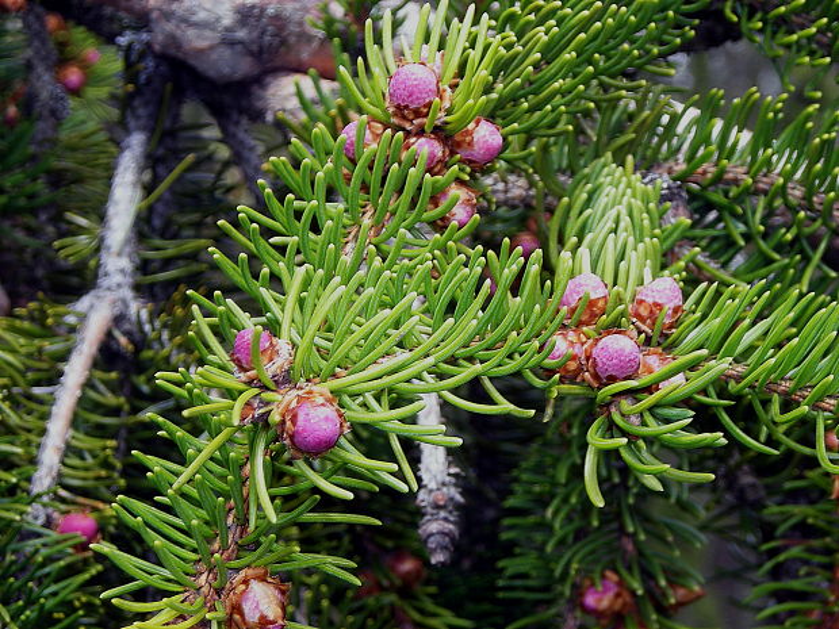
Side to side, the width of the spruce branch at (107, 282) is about 0.7 centimeters.
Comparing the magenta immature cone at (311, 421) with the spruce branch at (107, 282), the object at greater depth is the spruce branch.
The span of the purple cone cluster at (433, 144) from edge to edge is 2.5 centimeters.
